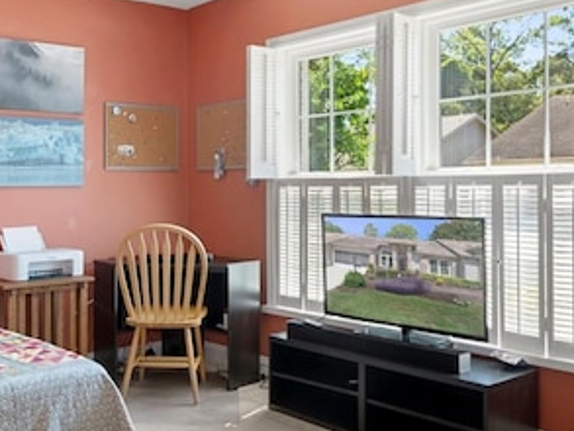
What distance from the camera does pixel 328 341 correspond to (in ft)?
12.4

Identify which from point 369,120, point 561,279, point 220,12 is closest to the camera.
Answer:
point 561,279

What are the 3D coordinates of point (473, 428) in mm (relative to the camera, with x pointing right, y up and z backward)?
(761, -885, -3177)

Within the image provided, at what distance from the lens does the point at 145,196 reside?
5.10 meters

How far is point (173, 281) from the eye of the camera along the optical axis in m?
4.53

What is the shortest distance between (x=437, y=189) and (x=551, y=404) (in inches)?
44.4

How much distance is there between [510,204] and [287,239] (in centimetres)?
150

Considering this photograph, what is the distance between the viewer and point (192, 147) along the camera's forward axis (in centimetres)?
529

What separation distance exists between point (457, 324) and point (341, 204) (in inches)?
45.0

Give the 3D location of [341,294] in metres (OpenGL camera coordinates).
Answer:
(0.28, -0.41, -3.91)

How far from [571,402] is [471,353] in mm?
453

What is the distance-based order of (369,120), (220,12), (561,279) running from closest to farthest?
(561,279)
(369,120)
(220,12)

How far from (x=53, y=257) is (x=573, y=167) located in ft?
8.98

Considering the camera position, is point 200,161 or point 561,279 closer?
point 561,279

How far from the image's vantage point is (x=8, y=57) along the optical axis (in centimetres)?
433

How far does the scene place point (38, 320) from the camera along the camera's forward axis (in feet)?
13.4

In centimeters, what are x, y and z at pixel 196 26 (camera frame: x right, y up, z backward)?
(-65, 135, -527)

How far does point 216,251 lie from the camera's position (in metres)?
5.12

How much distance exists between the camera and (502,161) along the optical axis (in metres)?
3.65

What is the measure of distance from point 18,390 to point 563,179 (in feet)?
7.98

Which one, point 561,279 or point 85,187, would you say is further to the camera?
point 85,187

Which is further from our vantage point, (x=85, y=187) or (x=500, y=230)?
(x=85, y=187)

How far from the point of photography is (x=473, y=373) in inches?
130
